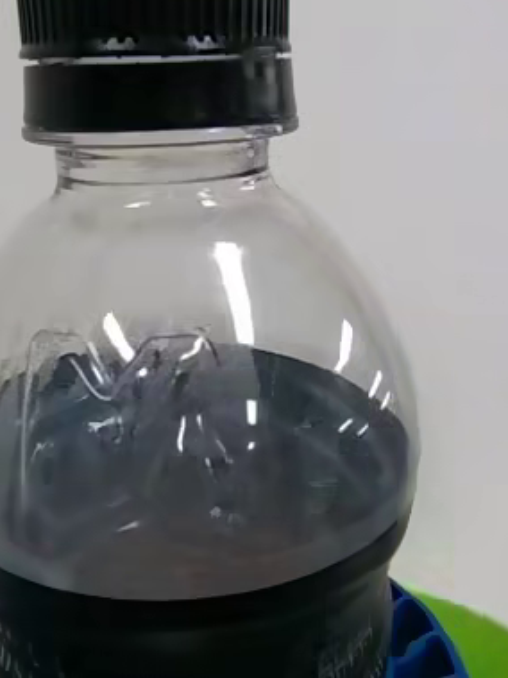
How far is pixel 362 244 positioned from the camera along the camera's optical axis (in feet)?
1.586

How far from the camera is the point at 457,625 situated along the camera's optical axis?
52.7 cm

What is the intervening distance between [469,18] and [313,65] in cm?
13.0

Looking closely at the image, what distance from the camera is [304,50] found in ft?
1.440

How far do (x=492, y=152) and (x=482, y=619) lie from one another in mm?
343

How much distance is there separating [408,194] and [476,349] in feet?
0.456

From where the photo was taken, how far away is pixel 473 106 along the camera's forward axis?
1.691ft

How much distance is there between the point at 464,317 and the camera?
1.782 feet

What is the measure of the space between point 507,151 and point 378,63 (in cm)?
13.2

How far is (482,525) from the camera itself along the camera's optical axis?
60.1 centimetres

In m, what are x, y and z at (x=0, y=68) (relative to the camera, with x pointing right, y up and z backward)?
(-0.128, 0.137, -0.352)

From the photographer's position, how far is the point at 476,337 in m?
0.554

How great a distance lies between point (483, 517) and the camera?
0.600m

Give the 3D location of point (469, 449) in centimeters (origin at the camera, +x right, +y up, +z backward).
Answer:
(17.1, -8.9, -57.3)
